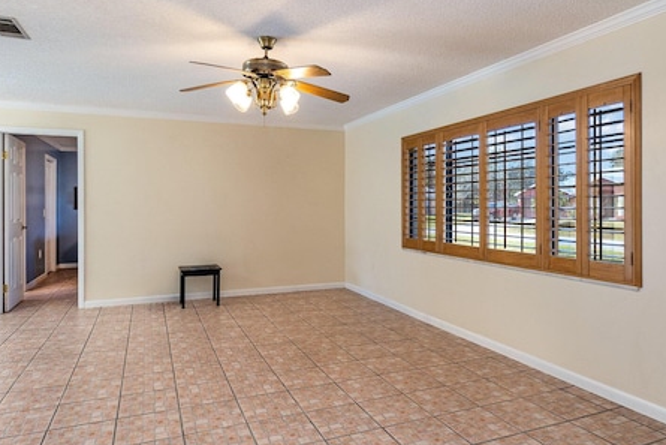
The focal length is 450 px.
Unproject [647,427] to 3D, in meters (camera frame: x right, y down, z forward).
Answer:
(1.80, 1.17, 2.52)

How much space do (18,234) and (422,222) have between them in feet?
16.7

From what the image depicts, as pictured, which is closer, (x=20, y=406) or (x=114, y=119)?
(x=20, y=406)

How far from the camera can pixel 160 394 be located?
3003mm

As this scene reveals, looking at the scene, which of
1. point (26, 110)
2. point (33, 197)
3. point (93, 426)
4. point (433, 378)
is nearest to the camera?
point (93, 426)

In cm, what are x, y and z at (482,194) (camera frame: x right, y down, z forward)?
(133, -25, 395)

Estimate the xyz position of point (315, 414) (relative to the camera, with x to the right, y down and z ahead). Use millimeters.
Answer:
(-109, 1172, 2718)

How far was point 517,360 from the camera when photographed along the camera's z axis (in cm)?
359

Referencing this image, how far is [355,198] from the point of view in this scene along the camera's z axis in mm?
6415

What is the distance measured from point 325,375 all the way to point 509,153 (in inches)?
90.8

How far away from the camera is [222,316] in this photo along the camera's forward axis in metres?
5.05

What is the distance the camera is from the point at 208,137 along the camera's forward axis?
5960 mm

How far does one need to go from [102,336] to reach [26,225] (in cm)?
298

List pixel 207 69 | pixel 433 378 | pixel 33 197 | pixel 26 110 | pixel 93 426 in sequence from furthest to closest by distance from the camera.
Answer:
pixel 33 197 → pixel 26 110 → pixel 207 69 → pixel 433 378 → pixel 93 426

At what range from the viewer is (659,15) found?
2599mm

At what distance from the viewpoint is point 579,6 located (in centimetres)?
266

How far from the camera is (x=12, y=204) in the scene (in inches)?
213

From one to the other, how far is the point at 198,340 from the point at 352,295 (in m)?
2.50

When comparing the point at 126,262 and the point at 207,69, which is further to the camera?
the point at 126,262

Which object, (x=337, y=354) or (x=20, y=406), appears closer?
(x=20, y=406)

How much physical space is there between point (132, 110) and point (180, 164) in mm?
842

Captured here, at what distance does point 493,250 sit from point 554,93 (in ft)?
4.42

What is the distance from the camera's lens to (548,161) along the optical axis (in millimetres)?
3288
